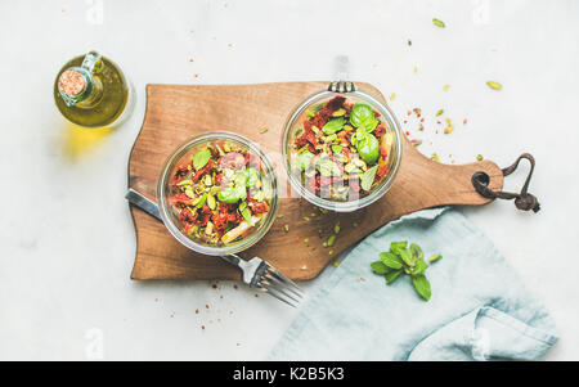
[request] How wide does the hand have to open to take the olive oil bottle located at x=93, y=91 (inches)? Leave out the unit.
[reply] 2.9
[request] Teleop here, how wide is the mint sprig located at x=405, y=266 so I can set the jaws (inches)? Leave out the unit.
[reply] 2.1
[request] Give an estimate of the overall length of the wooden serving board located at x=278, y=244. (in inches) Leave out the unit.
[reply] 13.4
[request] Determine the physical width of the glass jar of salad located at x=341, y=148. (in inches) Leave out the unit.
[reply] 4.4
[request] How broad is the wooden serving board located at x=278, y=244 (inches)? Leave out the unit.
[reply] 6.4
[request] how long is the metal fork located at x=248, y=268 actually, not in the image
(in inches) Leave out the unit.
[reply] 7.5
